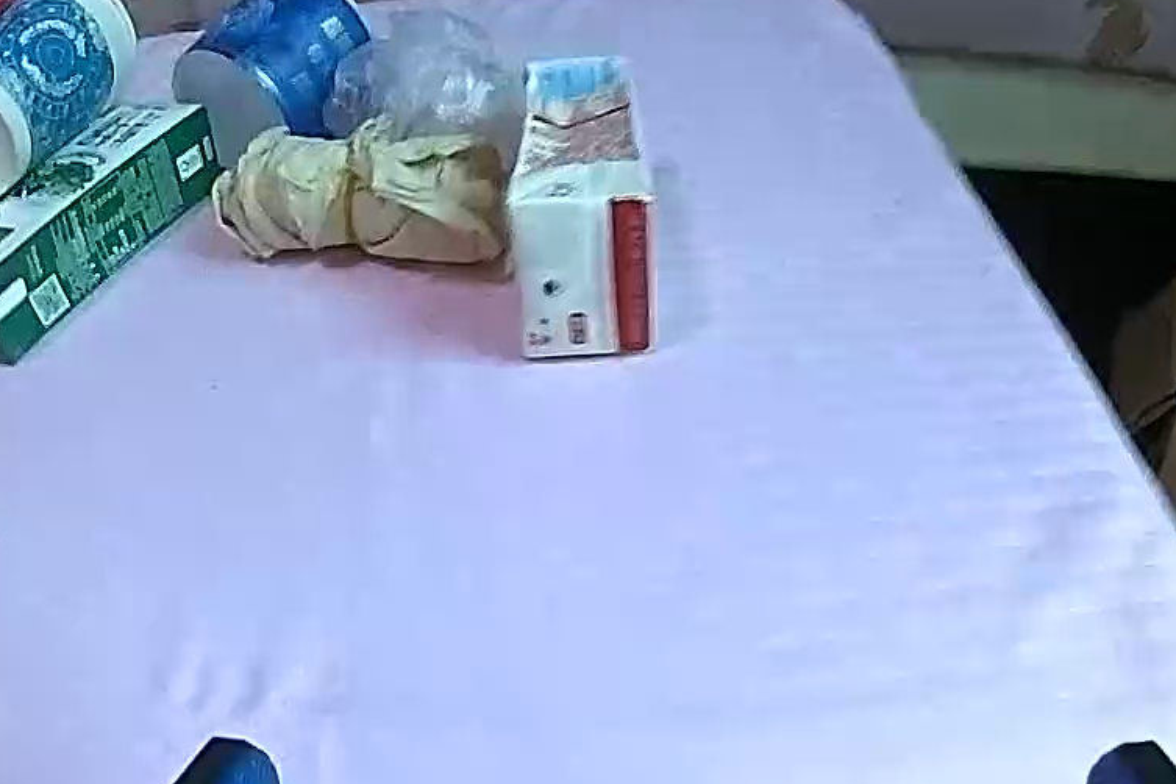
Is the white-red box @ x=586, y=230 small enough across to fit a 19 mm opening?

no

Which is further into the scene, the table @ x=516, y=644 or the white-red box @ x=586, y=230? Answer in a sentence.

In this photo, of the table @ x=516, y=644 and the white-red box @ x=586, y=230, the more distant one is the white-red box.

